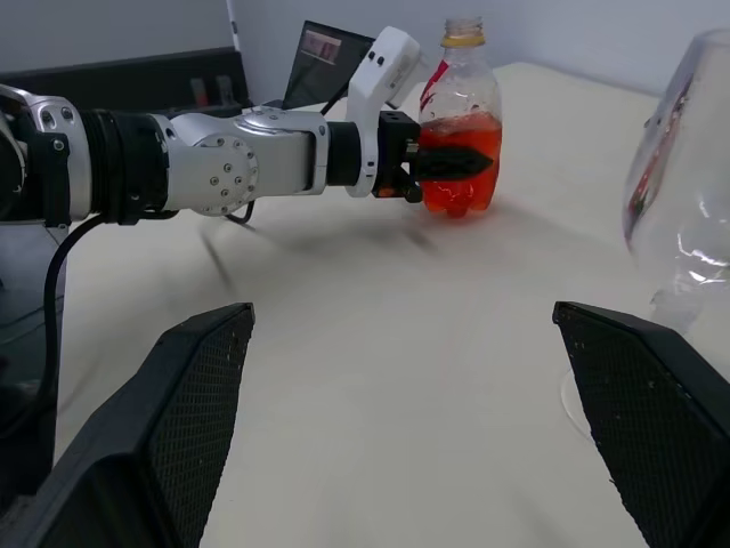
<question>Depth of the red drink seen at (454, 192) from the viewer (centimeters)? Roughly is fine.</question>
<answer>36 centimeters</answer>
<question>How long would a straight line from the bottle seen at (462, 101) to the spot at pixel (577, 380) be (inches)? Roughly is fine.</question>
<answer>11 inches</answer>
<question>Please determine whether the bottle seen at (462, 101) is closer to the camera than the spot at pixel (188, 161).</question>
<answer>no</answer>
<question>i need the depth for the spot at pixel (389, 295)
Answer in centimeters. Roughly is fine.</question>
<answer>31 centimeters</answer>
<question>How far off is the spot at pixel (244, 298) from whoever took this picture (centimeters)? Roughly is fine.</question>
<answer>31 centimeters</answer>
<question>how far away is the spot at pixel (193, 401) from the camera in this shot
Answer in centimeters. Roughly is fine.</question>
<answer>7 centimeters</answer>
